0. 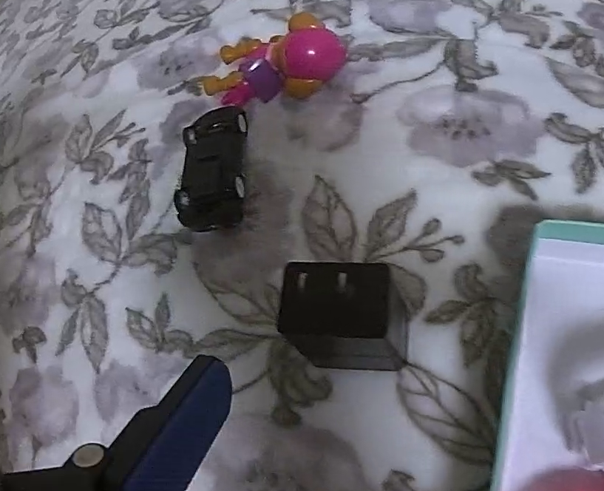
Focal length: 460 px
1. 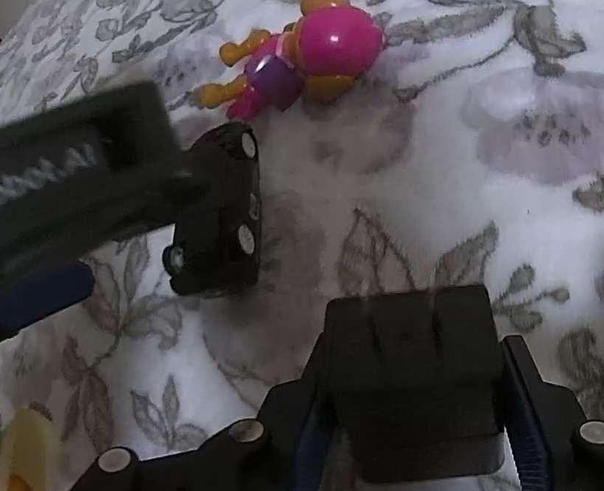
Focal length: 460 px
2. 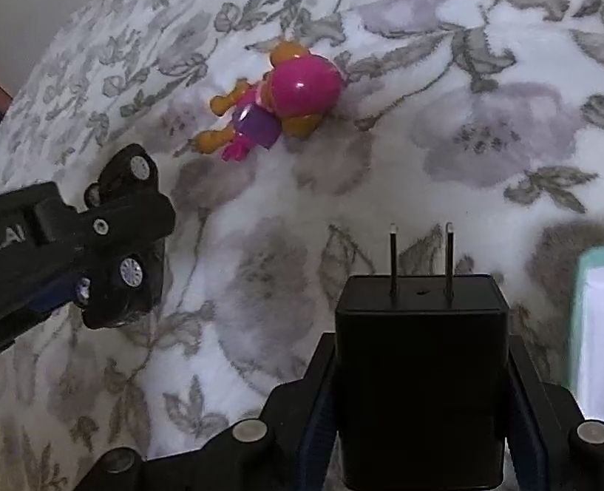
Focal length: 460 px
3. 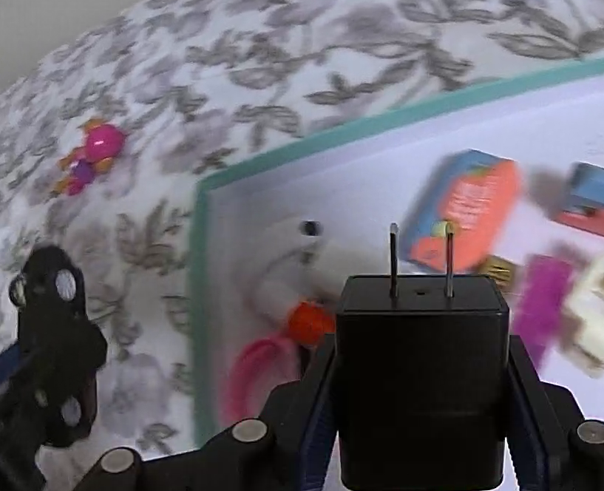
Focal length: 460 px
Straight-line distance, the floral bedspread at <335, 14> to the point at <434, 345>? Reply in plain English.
The vector from the floral bedspread at <335, 14> to the point at <434, 345> has a length of 34.1 centimetres.

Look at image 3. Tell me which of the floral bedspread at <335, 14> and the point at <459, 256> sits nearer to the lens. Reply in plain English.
Of the floral bedspread at <335, 14> and the point at <459, 256>, the camera is closer to the point at <459, 256>.

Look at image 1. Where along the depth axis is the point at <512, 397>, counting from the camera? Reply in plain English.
Measured from the camera, the point at <512, 397> is 9.0 centimetres away.

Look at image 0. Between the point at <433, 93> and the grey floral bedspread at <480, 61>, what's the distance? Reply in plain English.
The real-world distance between the point at <433, 93> and the grey floral bedspread at <480, 61> is approximately 3.8 centimetres.

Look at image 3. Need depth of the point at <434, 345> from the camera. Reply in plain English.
Judging by eye, the point at <434, 345> is 9.2 centimetres from the camera.

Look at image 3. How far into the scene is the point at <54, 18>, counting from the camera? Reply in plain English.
The point at <54, 18> has a depth from the camera of 58.3 centimetres.

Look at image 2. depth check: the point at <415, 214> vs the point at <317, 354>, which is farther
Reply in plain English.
As for the point at <415, 214> and the point at <317, 354>, the farther away is the point at <415, 214>.

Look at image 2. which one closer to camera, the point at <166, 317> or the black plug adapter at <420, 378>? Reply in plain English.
Between the point at <166, 317> and the black plug adapter at <420, 378>, the one more in the foreground is the black plug adapter at <420, 378>.

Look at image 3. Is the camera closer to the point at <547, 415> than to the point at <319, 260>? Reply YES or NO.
YES

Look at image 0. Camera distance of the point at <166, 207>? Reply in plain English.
Looking through the camera, the point at <166, 207> is about 25.4 centimetres away.

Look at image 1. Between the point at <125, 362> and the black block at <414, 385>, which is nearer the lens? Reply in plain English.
Between the point at <125, 362> and the black block at <414, 385>, the nearer to the camera turns out to be the black block at <414, 385>.

